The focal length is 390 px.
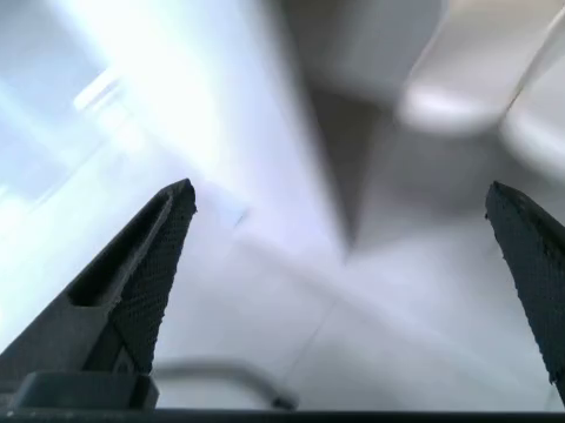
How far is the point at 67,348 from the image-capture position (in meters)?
0.070

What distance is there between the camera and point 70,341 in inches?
2.82

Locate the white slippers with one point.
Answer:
[553,95]

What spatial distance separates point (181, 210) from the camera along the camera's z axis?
4.54 inches

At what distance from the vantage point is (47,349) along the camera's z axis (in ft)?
0.233

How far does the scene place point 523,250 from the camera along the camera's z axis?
0.098 metres
